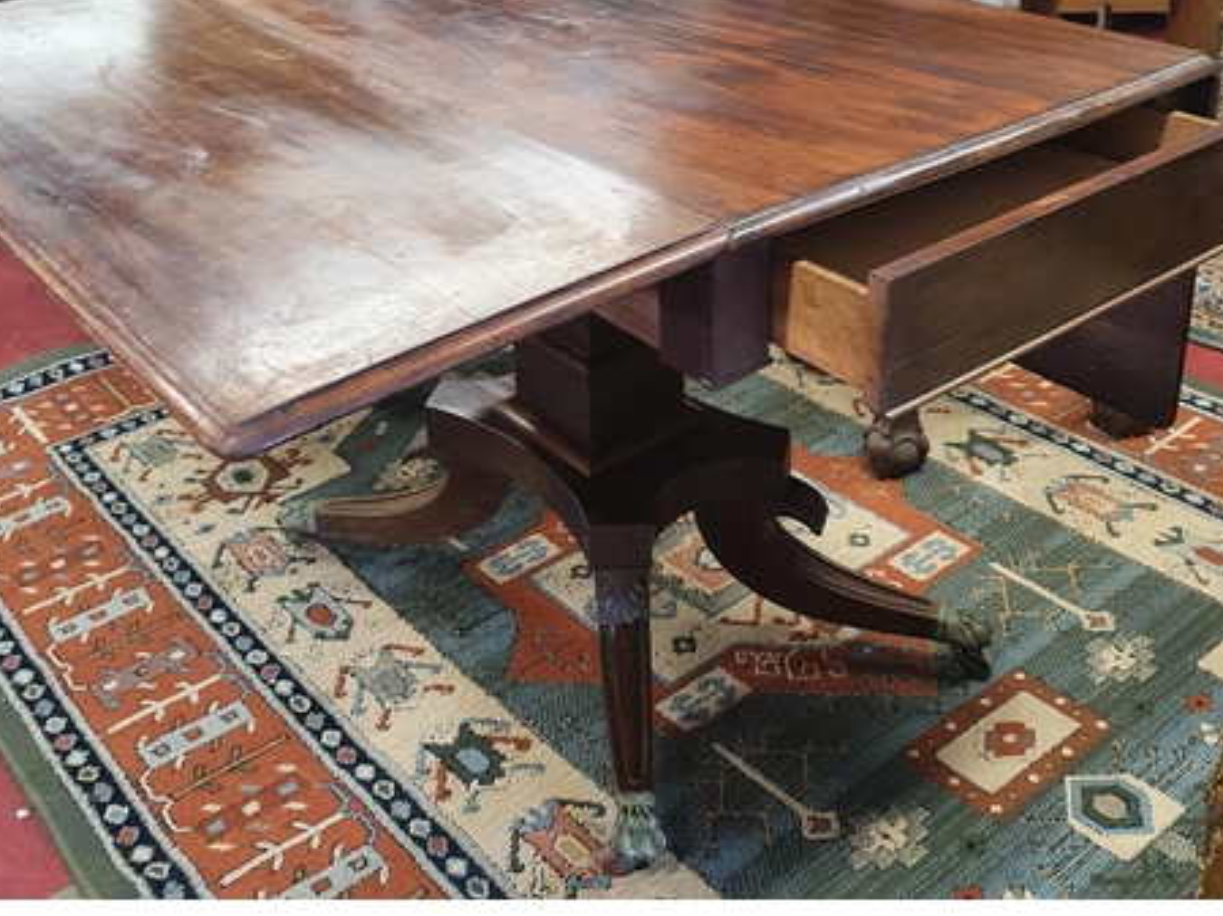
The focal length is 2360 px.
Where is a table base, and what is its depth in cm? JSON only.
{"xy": [629, 498], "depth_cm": 228.2}
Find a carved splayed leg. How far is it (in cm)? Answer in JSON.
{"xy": [629, 716], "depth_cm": 225.0}
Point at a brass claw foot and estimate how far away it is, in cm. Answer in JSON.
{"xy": [634, 835], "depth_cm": 224.8}
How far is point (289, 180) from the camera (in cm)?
199.9
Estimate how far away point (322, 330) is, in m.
1.793
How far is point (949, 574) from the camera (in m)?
2.608
